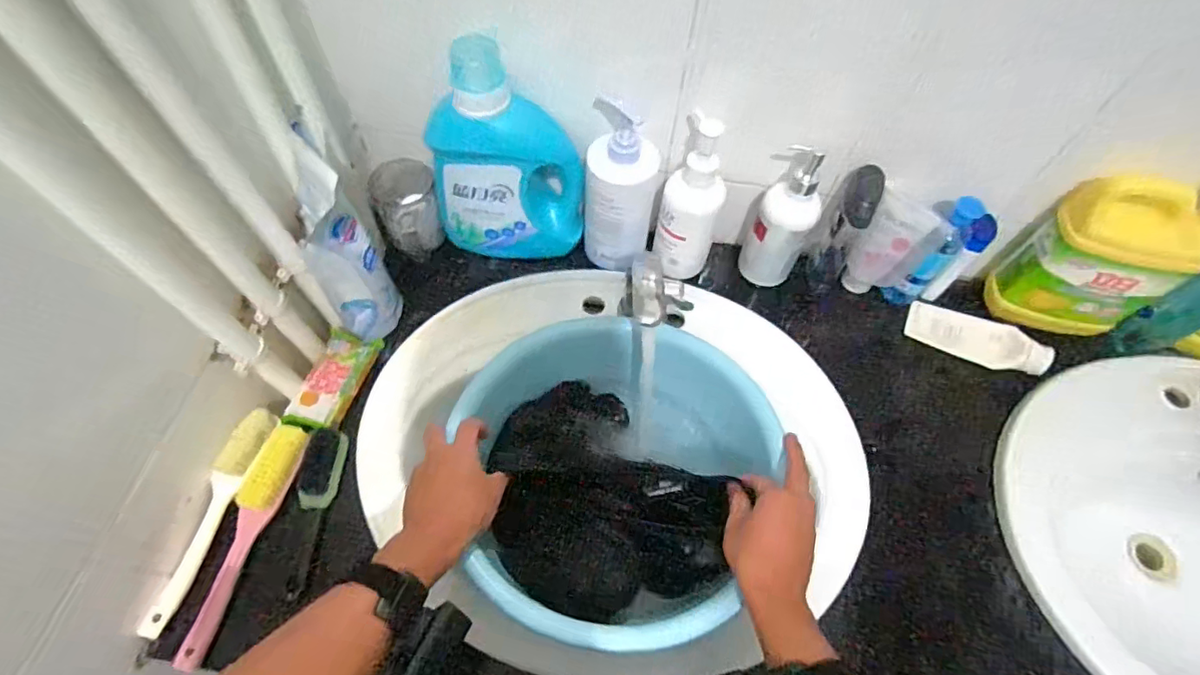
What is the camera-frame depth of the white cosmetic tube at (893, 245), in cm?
69.8
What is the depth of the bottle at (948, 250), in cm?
68.4
